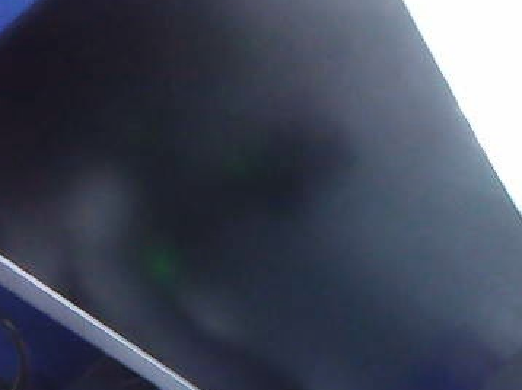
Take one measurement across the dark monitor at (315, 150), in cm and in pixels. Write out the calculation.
Actual size ~ 34.8 cm
Opposite edges: (110, 334), (428, 50)
Apparent size = sqrt((428 - 110)**2 + (334 - 50)**2) = 426 px
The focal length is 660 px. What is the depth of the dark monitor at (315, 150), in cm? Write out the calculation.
Distance from the camera = focal length * actual size / apparent size = 660 * 34.8 / 426 = 53.9 cm
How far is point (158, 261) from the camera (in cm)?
52.1
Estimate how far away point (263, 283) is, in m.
0.577
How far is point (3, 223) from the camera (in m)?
0.453
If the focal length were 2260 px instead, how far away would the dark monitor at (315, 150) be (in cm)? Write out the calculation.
Distance from the camera = focal length * actual size / apparent size = 2260 * 34.8 / 426 = 184.6 cm
